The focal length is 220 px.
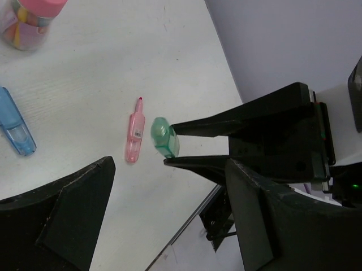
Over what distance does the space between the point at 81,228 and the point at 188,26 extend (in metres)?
0.520

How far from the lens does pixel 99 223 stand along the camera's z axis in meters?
0.124

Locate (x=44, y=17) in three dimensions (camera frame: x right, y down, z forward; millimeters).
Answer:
(-131, -119, 217)

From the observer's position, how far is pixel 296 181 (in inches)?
6.17

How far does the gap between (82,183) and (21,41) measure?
0.249 meters

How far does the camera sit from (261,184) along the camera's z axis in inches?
3.74

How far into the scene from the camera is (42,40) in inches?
10.65

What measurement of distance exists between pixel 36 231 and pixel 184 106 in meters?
0.429

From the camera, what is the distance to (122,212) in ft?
1.177

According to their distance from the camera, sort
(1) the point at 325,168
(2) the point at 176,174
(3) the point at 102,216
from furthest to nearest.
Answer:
(2) the point at 176,174
(1) the point at 325,168
(3) the point at 102,216

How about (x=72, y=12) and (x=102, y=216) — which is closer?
(x=102, y=216)

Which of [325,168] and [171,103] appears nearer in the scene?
[325,168]

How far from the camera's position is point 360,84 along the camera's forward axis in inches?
5.73

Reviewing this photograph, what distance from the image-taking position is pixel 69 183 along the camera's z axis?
0.097 metres

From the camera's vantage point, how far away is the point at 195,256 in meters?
0.462

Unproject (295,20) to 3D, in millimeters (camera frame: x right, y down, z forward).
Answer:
(286, -282, 528)

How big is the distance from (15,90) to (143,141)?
202 mm

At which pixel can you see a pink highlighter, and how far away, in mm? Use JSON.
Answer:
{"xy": [134, 137], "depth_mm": 374}
